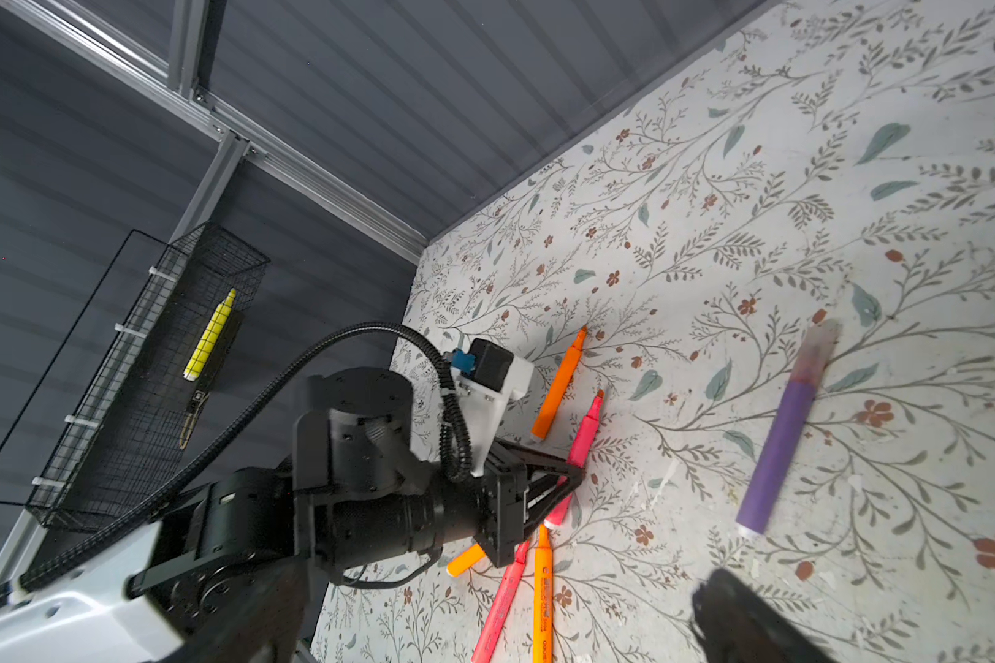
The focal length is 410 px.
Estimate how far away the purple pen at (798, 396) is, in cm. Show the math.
Physical span ≈ 14.3 cm
Edges: (746, 536), (827, 320)
Apparent span = √((827 - 746)² + (536 - 320)²) = 231 px
Distance from the camera = focal length × physical span / apparent span = 410 × 14.3 / 231 = 25.4 cm
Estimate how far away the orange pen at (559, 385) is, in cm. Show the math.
Physical span ≈ 11.7 cm
Edges: (537, 437), (585, 327)
Apparent span = √((585 - 537)² + (437 - 327)²) = 120 px
Distance from the camera = focal length × physical span / apparent span = 410 × 11.7 / 120 = 40.0 cm
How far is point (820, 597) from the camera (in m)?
0.227
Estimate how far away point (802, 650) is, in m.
0.066
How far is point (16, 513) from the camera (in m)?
0.500
